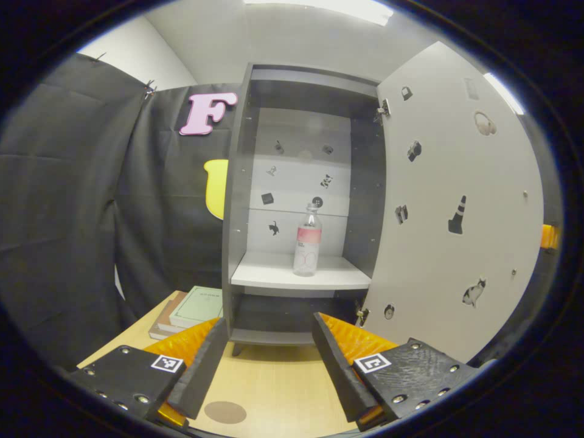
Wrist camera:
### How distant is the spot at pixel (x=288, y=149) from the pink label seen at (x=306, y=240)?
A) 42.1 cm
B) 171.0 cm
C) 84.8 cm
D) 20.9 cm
A) 42.1 cm

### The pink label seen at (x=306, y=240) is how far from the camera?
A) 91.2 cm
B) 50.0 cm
B) 50.0 cm

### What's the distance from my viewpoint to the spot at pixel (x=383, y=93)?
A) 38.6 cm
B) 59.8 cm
A) 38.6 cm

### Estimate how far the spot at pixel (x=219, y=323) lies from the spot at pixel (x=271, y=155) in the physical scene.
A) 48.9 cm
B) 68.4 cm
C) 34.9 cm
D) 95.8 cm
B) 68.4 cm

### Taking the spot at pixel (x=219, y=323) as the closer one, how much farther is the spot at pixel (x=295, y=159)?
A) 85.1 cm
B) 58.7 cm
B) 58.7 cm

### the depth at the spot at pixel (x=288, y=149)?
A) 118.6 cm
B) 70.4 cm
B) 70.4 cm

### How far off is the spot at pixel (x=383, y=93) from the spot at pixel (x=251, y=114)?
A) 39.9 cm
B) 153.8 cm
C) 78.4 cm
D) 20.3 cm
A) 39.9 cm

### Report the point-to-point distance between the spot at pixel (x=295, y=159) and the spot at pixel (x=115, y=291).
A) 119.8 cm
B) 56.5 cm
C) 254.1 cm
A) 119.8 cm

